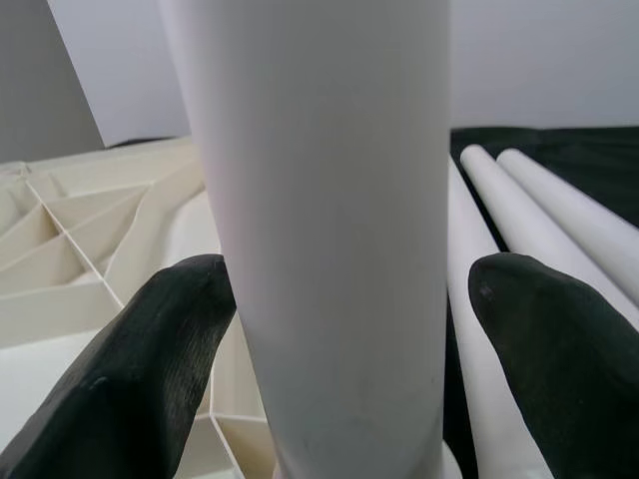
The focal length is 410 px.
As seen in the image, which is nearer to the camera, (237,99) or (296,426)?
(237,99)

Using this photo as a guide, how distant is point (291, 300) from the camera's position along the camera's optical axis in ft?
0.22

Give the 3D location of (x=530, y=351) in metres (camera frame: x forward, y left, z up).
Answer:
(0.074, -0.039, -0.021)

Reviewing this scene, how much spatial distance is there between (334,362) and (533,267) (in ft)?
0.15

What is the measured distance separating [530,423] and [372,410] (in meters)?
0.03

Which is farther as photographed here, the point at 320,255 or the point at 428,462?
the point at 428,462

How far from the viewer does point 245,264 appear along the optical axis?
68mm

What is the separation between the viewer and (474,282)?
9.6 centimetres

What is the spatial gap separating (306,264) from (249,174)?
16mm

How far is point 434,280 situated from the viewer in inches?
2.89

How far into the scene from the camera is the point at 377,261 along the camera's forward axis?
0.06 metres

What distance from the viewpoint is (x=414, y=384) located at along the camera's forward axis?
0.07 m

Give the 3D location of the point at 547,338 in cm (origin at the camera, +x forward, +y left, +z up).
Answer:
(7.0, -4.0, -1.8)

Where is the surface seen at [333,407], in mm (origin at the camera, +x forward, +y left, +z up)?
(74, -3, -31)

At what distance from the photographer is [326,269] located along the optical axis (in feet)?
0.21

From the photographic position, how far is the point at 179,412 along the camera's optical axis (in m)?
0.07

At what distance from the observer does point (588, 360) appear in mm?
63

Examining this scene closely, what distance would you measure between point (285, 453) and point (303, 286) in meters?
0.04

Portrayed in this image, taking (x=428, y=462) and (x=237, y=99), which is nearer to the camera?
(x=237, y=99)

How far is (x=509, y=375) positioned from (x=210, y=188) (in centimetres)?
7.0
